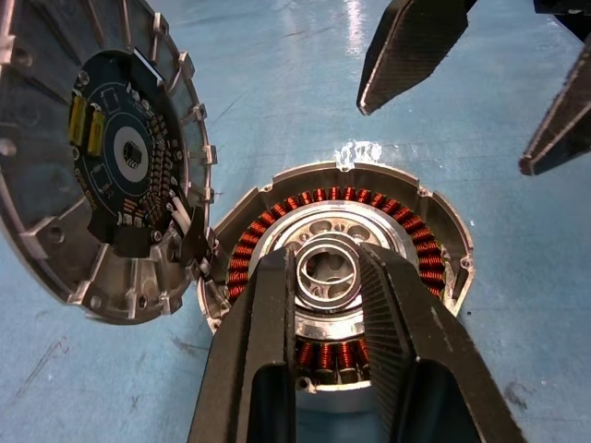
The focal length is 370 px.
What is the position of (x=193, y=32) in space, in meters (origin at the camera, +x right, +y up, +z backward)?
(-0.113, 0.215, -0.399)

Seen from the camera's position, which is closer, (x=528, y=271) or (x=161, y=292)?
(x=161, y=292)

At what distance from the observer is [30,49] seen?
6.5 centimetres

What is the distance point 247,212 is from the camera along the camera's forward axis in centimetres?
15.4

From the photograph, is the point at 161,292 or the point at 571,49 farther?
the point at 571,49

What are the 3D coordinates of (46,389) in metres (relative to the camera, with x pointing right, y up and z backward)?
(-0.099, -0.065, -0.142)

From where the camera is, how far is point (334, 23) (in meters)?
0.356

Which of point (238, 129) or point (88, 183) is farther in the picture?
point (238, 129)

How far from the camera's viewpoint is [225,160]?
229 mm

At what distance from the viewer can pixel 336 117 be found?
242mm

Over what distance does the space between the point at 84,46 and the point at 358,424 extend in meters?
0.131

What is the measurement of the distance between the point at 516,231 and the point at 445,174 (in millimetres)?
46

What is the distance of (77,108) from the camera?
0.080 metres

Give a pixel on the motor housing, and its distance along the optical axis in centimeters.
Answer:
(336,277), 12.9 centimeters

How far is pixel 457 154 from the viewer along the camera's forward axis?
0.196 metres

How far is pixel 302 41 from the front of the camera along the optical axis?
337 millimetres

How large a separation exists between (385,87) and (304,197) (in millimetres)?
60

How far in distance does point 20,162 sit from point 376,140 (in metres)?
0.187
